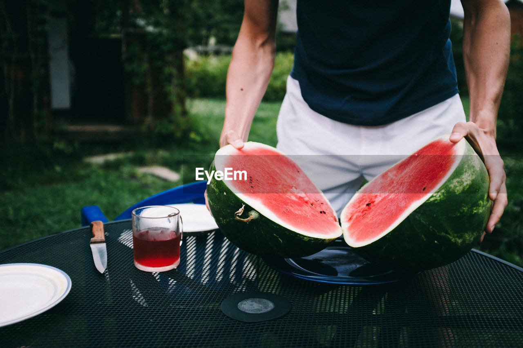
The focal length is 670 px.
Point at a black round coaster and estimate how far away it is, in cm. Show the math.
Pixel: (255, 306)
Endpoints: (220, 307), (290, 306)
Size in pixels = √((290 - 220)² + (307 - 306)²) = 70 px
Actual size ≈ 9.9 cm
Distance from the camera = focal length · actual size / size in pixels = 670 · 9.9 / 70 = 94.8 cm
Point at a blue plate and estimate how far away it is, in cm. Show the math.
Pixel: (335, 267)
Endpoints: (264, 260), (404, 275)
Size in pixels = √((404 - 264)² + (275 - 260)²) = 141 px
Actual size ≈ 22.2 cm
Distance from the camera = focal length · actual size / size in pixels = 670 · 22.2 / 141 = 105.5 cm
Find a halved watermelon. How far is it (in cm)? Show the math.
Pixel: (421, 209)
Endpoints: (354, 249), (486, 169)
Size in pixels = √((486 - 354)² + (249 - 169)²) = 154 px
Actual size ≈ 22.6 cm
Distance from the camera = focal length · actual size / size in pixels = 670 · 22.6 / 154 = 98.3 cm
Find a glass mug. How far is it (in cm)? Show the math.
Pixel: (156, 238)
Endpoints: (156, 271), (157, 205)
Size in pixels = √((157 - 156)² + (271 - 205)²) = 66 px
Actual size ≈ 10.6 cm
Distance from the camera = focal length · actual size / size in pixels = 670 · 10.6 / 66 = 107.6 cm
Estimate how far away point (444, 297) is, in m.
0.99
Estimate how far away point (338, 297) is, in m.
0.98
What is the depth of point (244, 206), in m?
1.01
